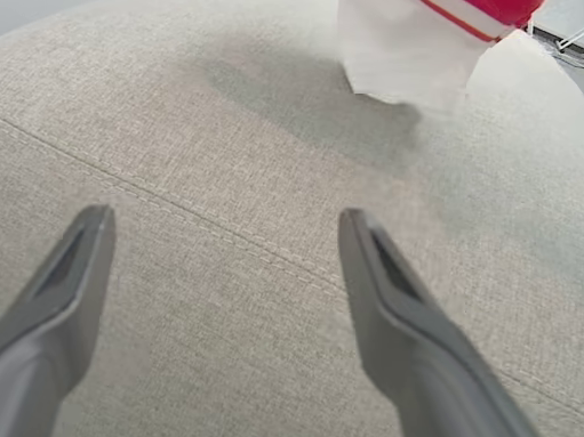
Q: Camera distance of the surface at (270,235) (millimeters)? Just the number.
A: 262
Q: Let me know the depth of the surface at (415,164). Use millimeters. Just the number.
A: 325
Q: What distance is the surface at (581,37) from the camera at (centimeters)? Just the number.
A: 341.9
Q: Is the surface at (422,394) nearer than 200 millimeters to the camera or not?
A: Yes.
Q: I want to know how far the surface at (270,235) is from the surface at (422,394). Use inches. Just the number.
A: 7.4
